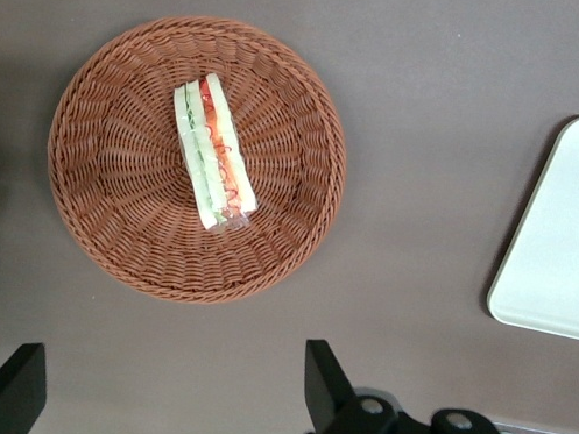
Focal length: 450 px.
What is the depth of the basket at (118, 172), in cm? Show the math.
Physical size ≈ 29.0 cm
Edges: (49, 160), (345, 160)
Size in pixels = 345 - 49 = 296 px
Distance from the camera = focal length × physical size / size in pixels = 450 × 29.0 / 296 = 44.1 cm
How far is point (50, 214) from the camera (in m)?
0.51
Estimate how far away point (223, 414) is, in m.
0.59
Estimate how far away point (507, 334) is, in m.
0.57
